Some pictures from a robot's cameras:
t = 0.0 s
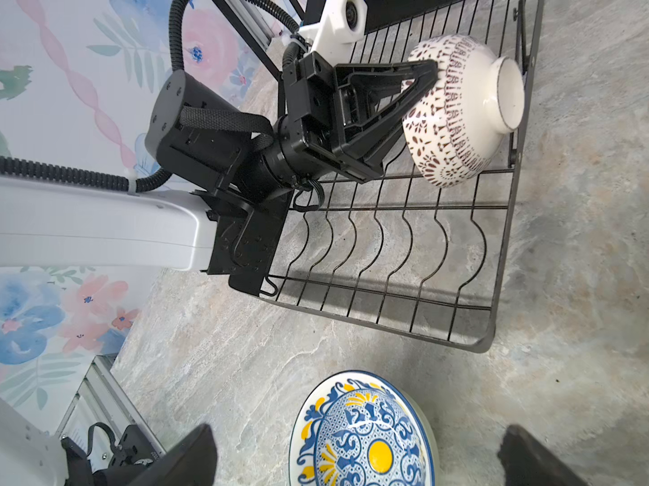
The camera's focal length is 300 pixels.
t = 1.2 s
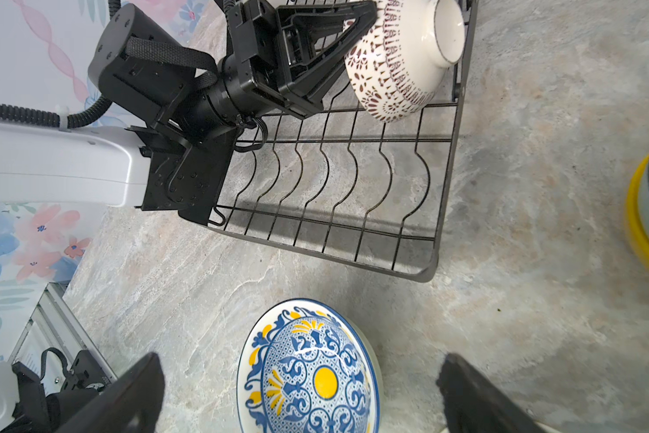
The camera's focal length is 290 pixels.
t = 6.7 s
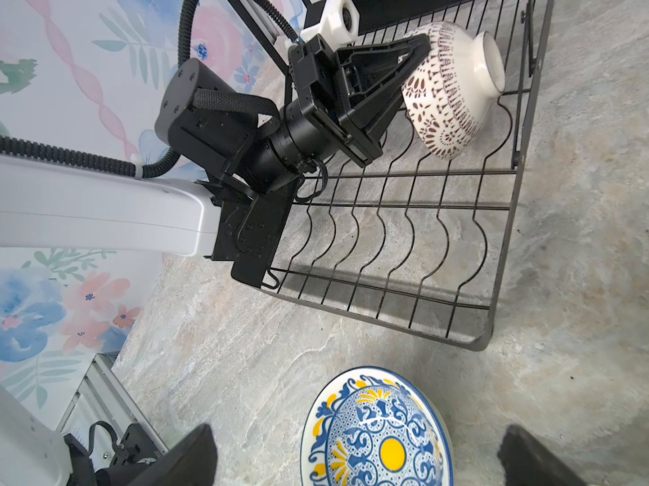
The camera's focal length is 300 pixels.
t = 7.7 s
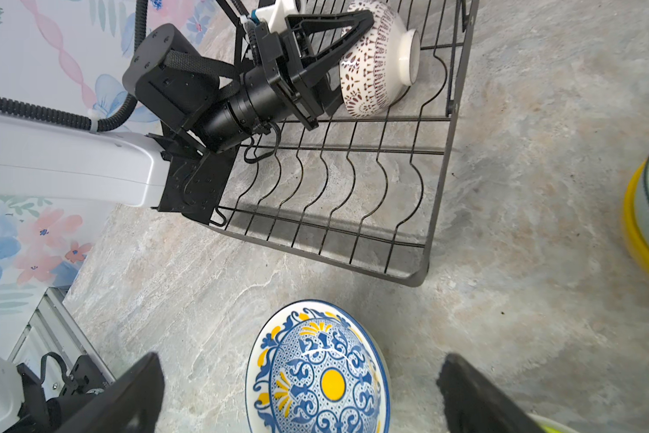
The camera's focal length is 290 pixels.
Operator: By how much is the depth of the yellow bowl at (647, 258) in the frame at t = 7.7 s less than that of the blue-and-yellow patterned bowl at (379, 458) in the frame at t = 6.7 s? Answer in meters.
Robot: 0.078
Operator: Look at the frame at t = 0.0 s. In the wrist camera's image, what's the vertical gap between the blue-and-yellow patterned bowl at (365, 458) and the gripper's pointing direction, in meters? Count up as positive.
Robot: -0.167
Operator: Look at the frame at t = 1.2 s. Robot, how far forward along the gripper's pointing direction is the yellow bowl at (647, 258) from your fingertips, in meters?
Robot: 0.082
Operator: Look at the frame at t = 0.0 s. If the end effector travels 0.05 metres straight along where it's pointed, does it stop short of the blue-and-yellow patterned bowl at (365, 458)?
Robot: yes
